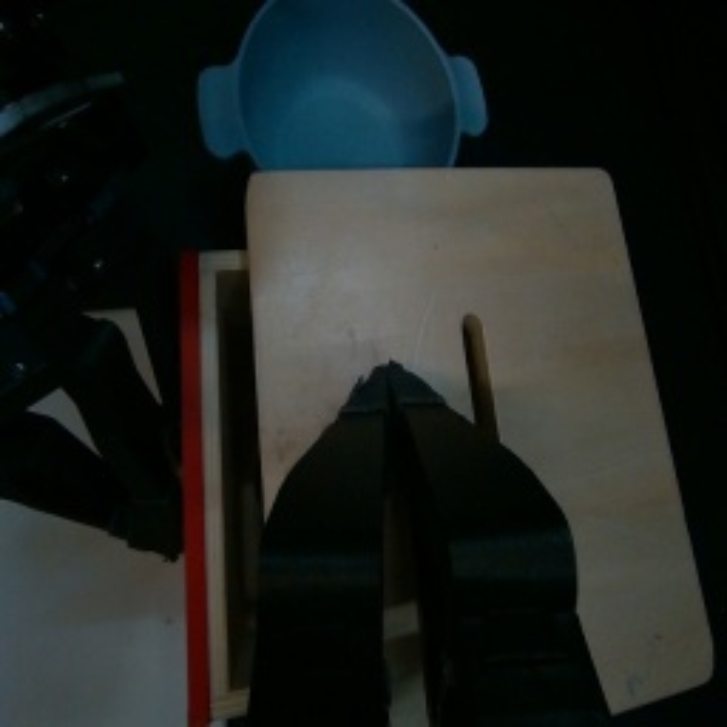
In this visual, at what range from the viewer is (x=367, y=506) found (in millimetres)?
79

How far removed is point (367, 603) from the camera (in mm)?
72

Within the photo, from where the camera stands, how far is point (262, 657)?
0.069 metres

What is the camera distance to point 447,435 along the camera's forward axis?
0.100m

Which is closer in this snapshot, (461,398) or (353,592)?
(353,592)

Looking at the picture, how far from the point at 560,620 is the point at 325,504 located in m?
0.042

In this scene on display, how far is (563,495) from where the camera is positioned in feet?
0.495

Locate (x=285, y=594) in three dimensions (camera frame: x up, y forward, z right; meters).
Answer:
(-0.028, 0.072, -0.013)

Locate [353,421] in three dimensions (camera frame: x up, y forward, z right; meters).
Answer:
(-0.010, 0.107, -0.002)

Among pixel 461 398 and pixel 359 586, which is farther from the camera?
pixel 461 398

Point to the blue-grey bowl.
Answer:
(347, 86)

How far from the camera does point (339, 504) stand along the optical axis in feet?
0.263

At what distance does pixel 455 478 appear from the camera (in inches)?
3.39

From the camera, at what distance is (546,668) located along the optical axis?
0.220ft

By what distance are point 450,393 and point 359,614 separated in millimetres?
85

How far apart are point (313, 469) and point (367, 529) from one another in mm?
19

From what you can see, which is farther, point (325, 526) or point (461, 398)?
point (461, 398)
